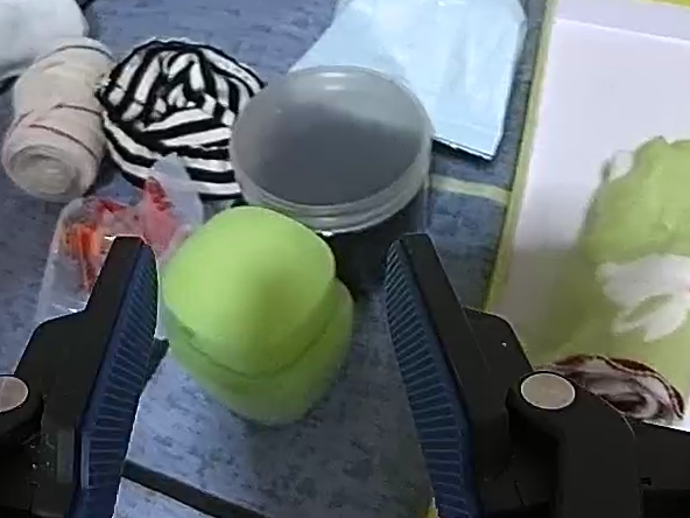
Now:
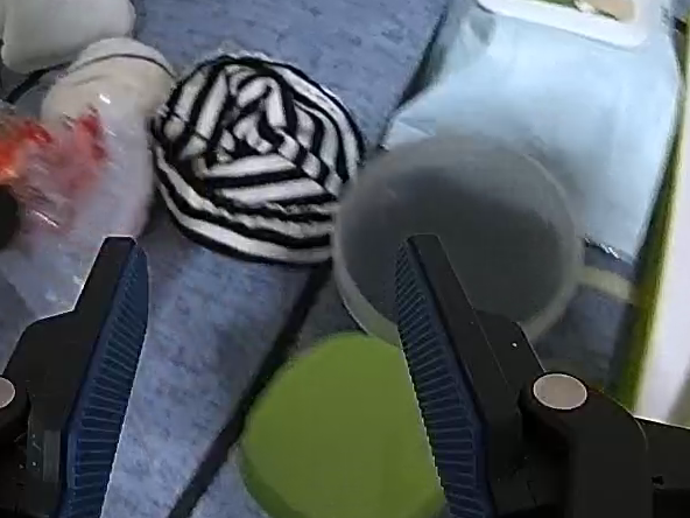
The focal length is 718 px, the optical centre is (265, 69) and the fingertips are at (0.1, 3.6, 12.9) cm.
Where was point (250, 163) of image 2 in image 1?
[177, 117]
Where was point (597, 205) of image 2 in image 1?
[452, 115]
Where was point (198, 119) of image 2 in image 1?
[136, 89]
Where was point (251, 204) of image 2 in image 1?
[178, 147]
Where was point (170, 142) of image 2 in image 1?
[113, 107]
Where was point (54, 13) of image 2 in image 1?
[21, 27]
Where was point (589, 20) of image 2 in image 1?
out of view
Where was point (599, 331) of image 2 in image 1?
[482, 230]
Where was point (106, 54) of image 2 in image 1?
[60, 47]
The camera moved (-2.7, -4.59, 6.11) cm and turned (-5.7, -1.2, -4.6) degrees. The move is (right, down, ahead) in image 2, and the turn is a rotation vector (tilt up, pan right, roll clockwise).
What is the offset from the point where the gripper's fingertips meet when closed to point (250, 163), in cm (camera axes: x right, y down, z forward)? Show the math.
Match in image 1: (177, 117)
Lens distortion: small
With the camera's turn undone = (177, 117) rotated by (5.7, 1.2, 4.6) degrees = (192, 39)
Disparity in y = 39 - 163 = -124 px
Pixels from centre = 39 - 69 = -30 px
Depth = (focal length × move down - pixels from centre × move ahead) / disparity = (718 × (-4.59) - (-30) × 6.11) / (-124) = (-3295.62 - (-183.3)) / (-124) = -3112.32 / (-124) = 25.1 cm
Right of the camera = (x - centre x) × depth / focal length = (250 - 265) × 25.1 / 718 = -0.5 cm
Down from the camera = (y - centre y) × depth / focal length = (163 - 69) × 25.1 / 718 = 3.3 cm
Offset = (right, down, depth) - fingertips = (-0.5, 3.3, 25.1) - (0.1, 3.6, 12.9) = (-0.6, -0.3, 12.2) cm
Between the fingers? no
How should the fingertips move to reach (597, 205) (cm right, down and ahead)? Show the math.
Match in image 1: (452, 115)
Lens distortion: too large to triangulate
Estimated depth ≈ 21.0 cm
Right of the camera ≈ 10.6 cm
Down from the camera ≈ 4.4 cm
Offset = (right, down, depth) - fingertips = (10.6, 4.4, 21.0) - (0.1, 3.6, 12.9) = (10.5, 0.8, 8.1) cm
Between the fingers? no
